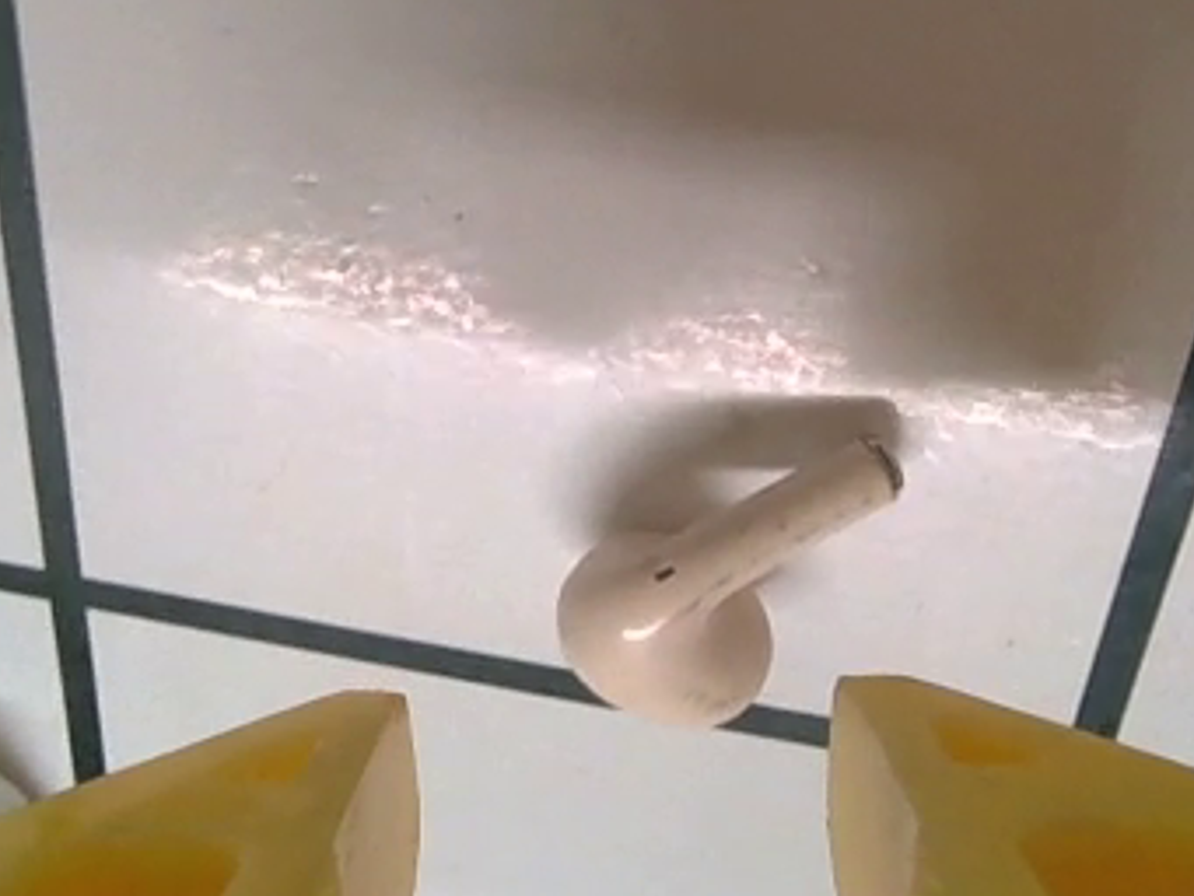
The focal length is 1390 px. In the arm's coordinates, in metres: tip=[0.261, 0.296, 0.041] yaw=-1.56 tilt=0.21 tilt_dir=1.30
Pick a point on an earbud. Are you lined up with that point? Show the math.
Earbud: pixel (663, 617)
Spot straight below the gripper: (663, 580)
Gap right in the image ~ 0.000 m
Gap up in the image ~ -0.002 m
Image right, in the arm's axes = (cos(yaw), sin(yaw)) = (cos(-1.56), sin(-1.56)) = (0.011, -1.000)
Image up, in the arm's axes = (-sin(yaw), cos(yaw)) = (1.000, 0.011)
Move = gap right * image right + gap up * image up = 0.000 * (0.011, -1.000) + (-0.002) * (1.000, 0.011) = (-0.002, 0.000) m
Goal = tip + move = (0.261, 0.296) + (-0.002, 0.000) = (0.259, 0.296) m
Length of the move = sqrt((-0.002)**2 + 0.000**2) = 0.002 m
Lined up (within 0.02 m)? 0.002 < 0.02, so yes
